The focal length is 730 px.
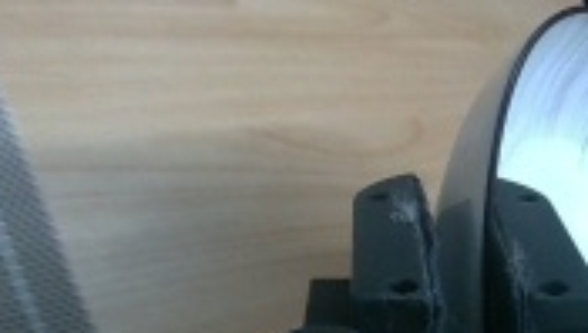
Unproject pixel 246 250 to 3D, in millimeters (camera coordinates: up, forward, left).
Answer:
(-25, 219, 13)

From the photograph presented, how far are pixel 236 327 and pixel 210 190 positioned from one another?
0.045 meters

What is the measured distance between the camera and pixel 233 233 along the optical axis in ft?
0.723

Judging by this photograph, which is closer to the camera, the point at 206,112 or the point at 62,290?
the point at 62,290

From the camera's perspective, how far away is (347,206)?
0.846 feet

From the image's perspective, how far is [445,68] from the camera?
362mm

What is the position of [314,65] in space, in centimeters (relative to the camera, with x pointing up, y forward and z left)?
(3.9, 29.4, -0.9)

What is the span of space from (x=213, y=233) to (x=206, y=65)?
0.220 ft

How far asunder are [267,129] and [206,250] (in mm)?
61

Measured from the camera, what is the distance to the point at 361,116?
296 mm

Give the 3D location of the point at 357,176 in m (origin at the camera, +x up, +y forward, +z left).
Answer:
(-0.004, 0.271, -0.024)

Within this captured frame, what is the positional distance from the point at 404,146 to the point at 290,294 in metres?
0.106

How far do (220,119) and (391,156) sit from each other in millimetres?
80

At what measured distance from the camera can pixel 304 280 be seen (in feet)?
0.742

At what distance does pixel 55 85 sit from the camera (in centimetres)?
21.3

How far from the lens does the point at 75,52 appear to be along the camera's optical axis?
8.80 inches

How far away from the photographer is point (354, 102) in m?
0.297

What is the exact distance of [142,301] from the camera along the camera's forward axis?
0.622ft

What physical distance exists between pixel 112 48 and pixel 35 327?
0.316ft
